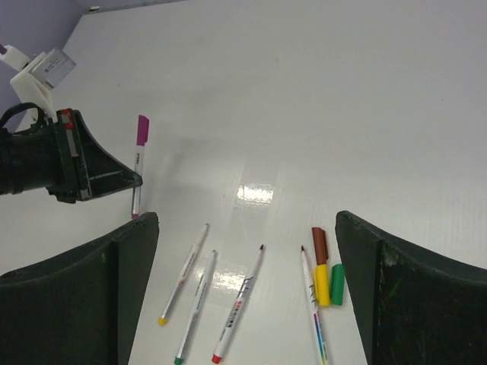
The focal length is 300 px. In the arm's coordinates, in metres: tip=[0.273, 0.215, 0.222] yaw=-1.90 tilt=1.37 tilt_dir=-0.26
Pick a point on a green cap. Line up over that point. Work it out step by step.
Green cap: at (337, 287)
Where the gripper would land: (310, 281)
Offset right in the picture: about 0.028 m
Offset up in the picture: about -0.007 m
Picture right, in the arm's axes = (cos(yaw), sin(yaw)) = (cos(-1.90), sin(-1.90)) = (-0.323, -0.946)
Picture up, in the arm's axes = (-sin(yaw), cos(yaw)) = (0.946, -0.323)
Move = offset right * picture right + offset up * picture up = 0.028 * (-0.323, -0.946) + (-0.007) * (0.946, -0.323) = (-0.016, -0.024) m
Target = tip + move = (0.273, 0.215) + (-0.016, -0.024) = (0.257, 0.191) m
Length of the move = sqrt((-0.016)^2 + (-0.024)^2) = 0.029 m
Already lined up (within 0.02 m)? 0.029 >= 0.02, so no
